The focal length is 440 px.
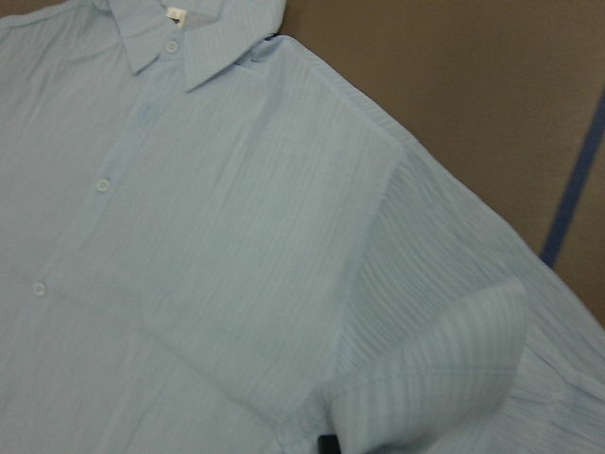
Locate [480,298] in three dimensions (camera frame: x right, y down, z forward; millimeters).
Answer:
(91, 37, 224)

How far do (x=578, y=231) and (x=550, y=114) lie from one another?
0.087 metres

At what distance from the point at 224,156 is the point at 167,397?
0.197 metres

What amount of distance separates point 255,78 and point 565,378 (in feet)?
1.066

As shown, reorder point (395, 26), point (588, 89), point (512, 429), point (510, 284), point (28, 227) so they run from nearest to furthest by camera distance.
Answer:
point (510, 284), point (512, 429), point (588, 89), point (395, 26), point (28, 227)

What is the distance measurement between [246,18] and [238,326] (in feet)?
0.910

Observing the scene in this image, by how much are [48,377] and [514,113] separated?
1.398ft

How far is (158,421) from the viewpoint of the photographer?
1.061ft

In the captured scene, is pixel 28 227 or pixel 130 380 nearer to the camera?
pixel 130 380

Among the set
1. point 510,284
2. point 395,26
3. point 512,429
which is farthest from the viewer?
point 395,26

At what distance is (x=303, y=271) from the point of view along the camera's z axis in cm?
32.6

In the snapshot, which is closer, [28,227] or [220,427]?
[220,427]

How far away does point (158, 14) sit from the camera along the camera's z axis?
0.439m

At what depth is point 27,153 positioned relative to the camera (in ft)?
1.441

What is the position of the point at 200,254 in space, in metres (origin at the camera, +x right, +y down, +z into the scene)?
(-0.084, 0.024, 0.356)

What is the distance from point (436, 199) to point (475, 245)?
0.042 metres

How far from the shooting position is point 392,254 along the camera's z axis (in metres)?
0.312

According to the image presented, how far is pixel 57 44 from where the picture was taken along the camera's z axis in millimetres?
472

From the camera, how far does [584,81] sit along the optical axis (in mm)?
313

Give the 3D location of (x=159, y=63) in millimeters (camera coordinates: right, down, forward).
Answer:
(-140, -157, 424)

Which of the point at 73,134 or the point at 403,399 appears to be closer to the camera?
the point at 403,399

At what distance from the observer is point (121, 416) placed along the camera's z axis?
0.336 m

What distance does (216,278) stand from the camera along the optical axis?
1.134ft
